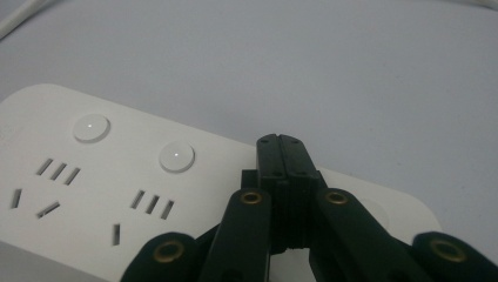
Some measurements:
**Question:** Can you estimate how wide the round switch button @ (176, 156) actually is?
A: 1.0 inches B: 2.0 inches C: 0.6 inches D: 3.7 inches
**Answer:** C

